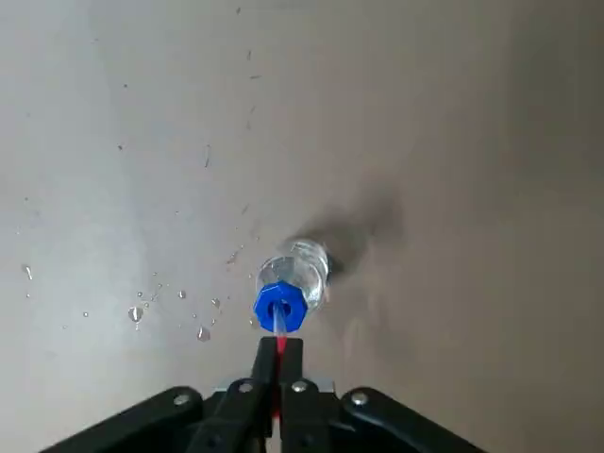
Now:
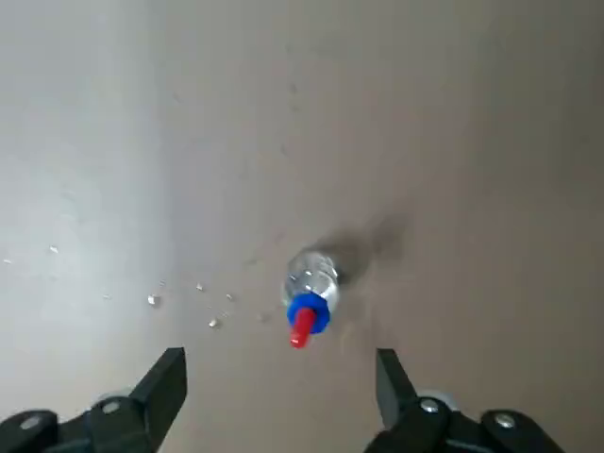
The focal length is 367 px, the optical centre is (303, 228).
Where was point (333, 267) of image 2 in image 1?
[321, 254]
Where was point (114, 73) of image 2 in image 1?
[60, 70]
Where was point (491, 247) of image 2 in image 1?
[510, 212]
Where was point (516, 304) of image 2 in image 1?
[553, 278]
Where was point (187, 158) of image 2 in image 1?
[147, 151]
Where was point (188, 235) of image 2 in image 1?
[160, 237]
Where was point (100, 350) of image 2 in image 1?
[87, 373]
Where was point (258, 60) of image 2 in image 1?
[207, 31]
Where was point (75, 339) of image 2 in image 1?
[61, 363]
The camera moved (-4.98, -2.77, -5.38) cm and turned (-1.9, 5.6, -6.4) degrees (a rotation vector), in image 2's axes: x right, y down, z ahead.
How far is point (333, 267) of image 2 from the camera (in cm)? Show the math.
Same point in image 1: (321, 254)
Lens distortion: small
With the camera's turn undone = (321, 254) rotated by (1.9, -5.6, 6.4) degrees = (283, 242)
Shift in x = 283 - 333 = -50 px
Pixels from centre = 283 - 303 = -20 px
Depth = (focal length * move right - pixels from centre * move ahead) / shift = (367 * (-4.98) - (-20) * (-5.38)) / (-50) = (-1827.66 - 107.6) / (-50) = -1935.26 / (-50) = 38.7 cm
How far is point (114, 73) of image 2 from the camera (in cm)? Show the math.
Same point in image 1: (60, 70)
Lens distortion: small
With the camera's turn undone = (60, 70) rotated by (1.9, -5.6, 6.4) degrees = (22, 12)
Shift in x = 22 - 114 = -92 px
Pixels from centre = 22 - 303 = -281 px
Depth = (focal length * move right - pixels from centre * move ahead) / shift = (367 * (-4.98) - (-281) * (-5.38)) / (-92) = (-1827.66 - 1511.78) / (-92) = -3339.44 / (-92) = 36.3 cm
